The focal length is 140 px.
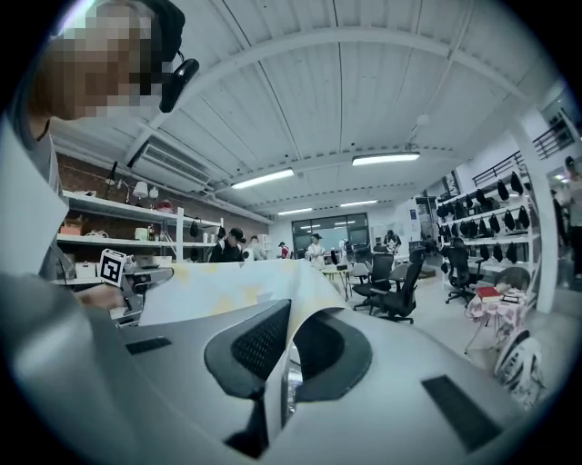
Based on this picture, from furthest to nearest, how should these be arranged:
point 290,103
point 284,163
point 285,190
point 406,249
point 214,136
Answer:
point 406,249, point 285,190, point 284,163, point 214,136, point 290,103

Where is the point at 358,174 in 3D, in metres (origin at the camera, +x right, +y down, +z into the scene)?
(1.712, -1.378, 3.092)

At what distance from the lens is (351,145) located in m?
2.082

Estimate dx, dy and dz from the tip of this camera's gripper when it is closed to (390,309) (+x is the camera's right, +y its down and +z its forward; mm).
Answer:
(1247, 929, 1229)

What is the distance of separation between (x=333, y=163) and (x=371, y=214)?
376.0 cm

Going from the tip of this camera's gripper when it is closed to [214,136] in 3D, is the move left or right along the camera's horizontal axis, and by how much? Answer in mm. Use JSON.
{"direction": "left", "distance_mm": 1121}

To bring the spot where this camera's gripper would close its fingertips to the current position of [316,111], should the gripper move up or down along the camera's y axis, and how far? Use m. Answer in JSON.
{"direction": "up", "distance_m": 1.587}

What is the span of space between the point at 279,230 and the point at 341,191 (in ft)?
8.742

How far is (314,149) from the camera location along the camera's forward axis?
2.201 m

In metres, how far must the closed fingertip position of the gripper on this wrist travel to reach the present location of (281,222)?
5.229

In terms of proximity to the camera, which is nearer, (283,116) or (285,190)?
(283,116)

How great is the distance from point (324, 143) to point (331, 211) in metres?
3.393

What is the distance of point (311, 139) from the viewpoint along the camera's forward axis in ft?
6.413

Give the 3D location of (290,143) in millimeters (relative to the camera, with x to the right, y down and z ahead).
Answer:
(7, -1416, 2046)

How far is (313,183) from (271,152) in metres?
1.616

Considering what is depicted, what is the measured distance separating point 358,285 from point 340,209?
3454 mm

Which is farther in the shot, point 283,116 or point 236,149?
point 236,149

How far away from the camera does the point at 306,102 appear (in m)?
1.297

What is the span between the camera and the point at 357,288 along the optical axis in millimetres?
2235

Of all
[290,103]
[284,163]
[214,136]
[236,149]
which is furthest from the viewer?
[284,163]

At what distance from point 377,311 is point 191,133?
4.121 metres

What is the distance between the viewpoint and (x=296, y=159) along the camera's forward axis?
2467 mm

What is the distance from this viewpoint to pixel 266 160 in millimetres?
2417

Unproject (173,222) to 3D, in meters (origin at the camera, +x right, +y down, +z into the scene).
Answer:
(-2.258, -0.135, 2.189)

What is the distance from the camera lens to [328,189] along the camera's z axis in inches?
153.03

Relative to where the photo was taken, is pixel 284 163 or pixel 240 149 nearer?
pixel 240 149

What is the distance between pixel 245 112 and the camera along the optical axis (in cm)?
136.7
